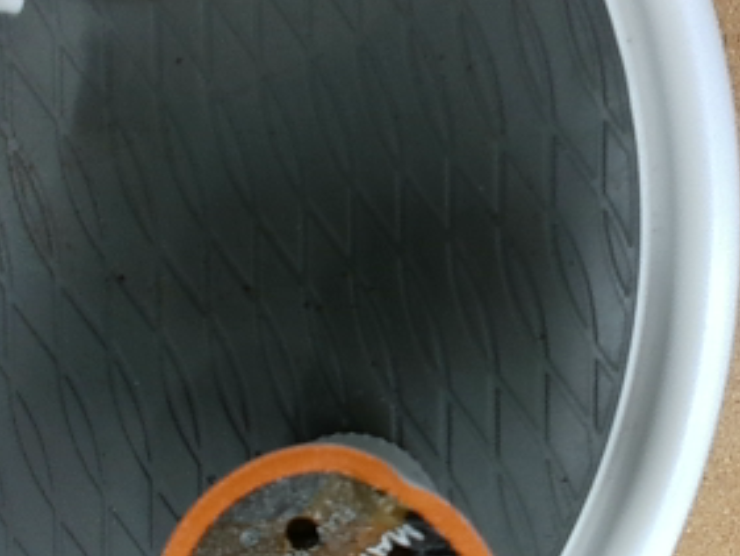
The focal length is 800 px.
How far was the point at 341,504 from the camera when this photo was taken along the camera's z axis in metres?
0.116

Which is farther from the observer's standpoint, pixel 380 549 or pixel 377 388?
pixel 377 388

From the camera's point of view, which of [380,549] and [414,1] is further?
[414,1]

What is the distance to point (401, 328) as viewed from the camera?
0.158m

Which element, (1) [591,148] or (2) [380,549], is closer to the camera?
(2) [380,549]

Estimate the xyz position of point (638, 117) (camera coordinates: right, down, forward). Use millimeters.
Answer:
(51, -31, 153)

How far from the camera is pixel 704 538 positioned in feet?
1.111

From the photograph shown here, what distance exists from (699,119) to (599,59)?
22mm

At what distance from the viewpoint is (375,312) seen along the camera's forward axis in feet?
0.518

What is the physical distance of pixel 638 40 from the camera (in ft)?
0.490

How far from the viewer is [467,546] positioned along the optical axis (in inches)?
4.45

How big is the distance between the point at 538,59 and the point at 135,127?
0.078 meters

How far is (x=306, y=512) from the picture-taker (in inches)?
4.61

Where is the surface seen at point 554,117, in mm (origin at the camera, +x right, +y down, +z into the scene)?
(36, -31, 155)

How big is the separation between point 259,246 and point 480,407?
5.4cm

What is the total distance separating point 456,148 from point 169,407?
75 millimetres

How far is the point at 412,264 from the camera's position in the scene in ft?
0.516

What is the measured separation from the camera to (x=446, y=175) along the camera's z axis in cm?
15.6

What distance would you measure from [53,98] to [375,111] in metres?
0.061

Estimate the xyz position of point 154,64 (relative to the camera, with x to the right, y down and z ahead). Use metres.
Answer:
(-0.041, -0.041, 0.156)
